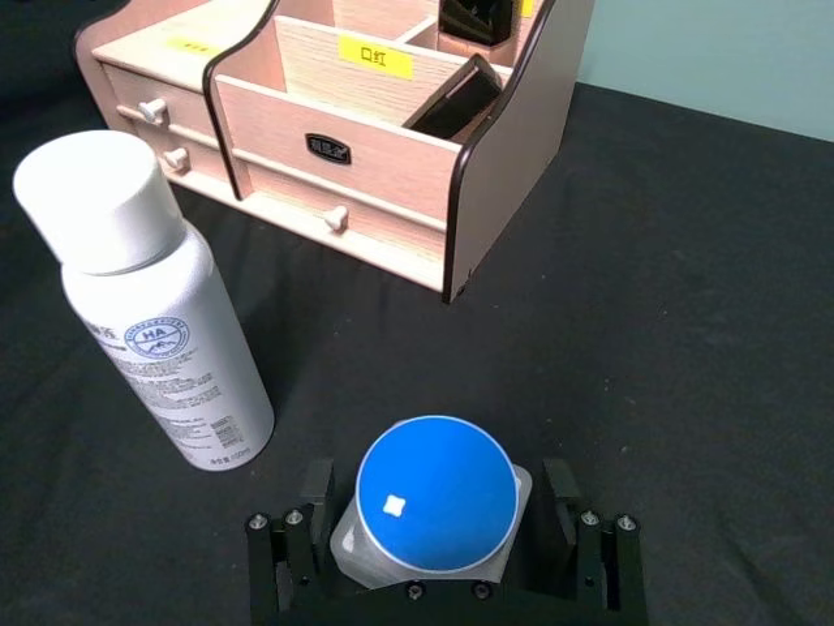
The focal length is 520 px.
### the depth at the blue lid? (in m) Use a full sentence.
Seen from the camera, the blue lid lies at a depth of 0.147 m.

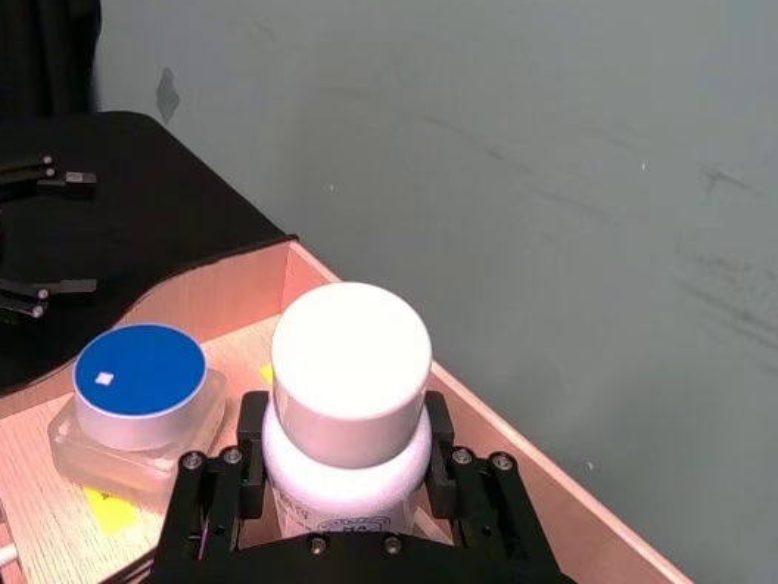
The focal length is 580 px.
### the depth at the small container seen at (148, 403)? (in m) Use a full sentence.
Seen from the camera, the small container seen at (148, 403) lies at a depth of 0.224 m.

